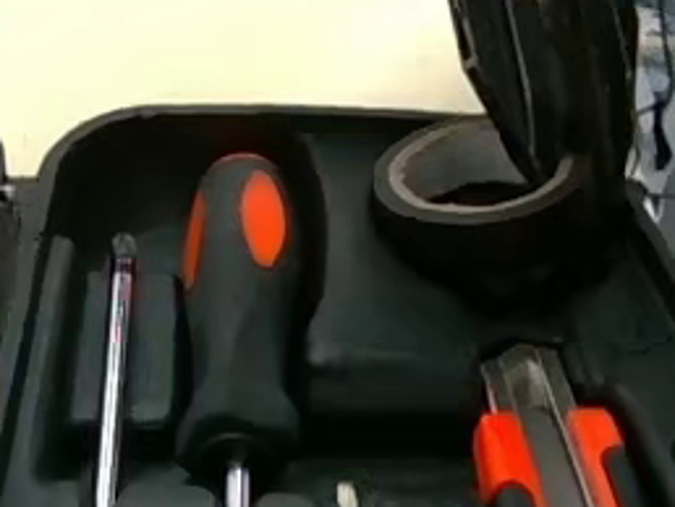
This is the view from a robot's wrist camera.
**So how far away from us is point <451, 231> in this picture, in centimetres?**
roughly 22.6 cm

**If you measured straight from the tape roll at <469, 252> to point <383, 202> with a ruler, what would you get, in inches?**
roughly 0.9 in

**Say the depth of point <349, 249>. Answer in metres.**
roughly 0.233 m

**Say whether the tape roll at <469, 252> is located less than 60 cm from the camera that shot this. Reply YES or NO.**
YES

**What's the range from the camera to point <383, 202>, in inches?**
roughly 9.2 in

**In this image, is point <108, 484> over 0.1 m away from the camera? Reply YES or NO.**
YES

